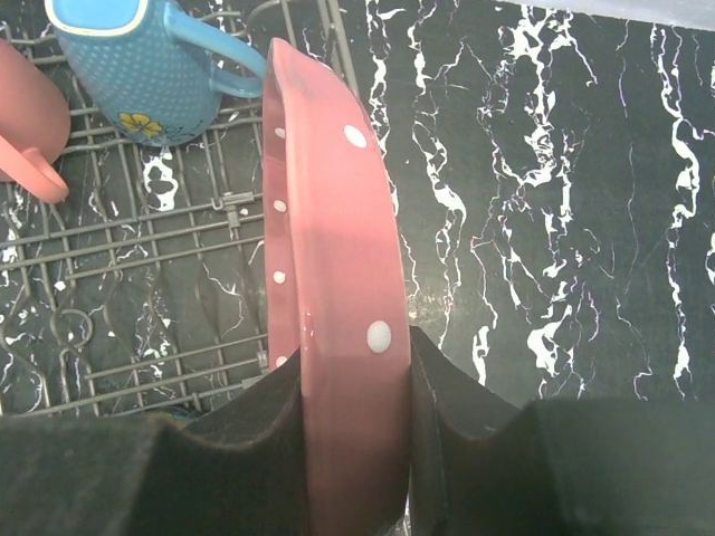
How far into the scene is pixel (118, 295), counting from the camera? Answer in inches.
13.6 inches
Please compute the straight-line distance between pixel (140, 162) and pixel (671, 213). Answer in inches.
17.0 inches
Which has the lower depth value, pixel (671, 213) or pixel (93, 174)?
pixel (93, 174)
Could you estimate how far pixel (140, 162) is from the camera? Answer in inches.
14.0 inches
